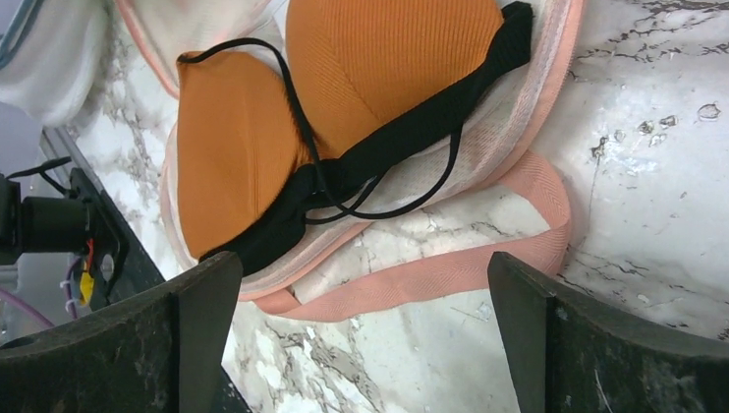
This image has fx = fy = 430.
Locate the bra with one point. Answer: column 383, row 46
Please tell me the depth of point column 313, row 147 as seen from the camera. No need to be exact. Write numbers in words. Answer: nine inches
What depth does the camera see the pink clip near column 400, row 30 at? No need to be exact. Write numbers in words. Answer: no pink clip in view
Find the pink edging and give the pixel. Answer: column 433, row 277
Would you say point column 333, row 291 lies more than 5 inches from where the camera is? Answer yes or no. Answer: yes
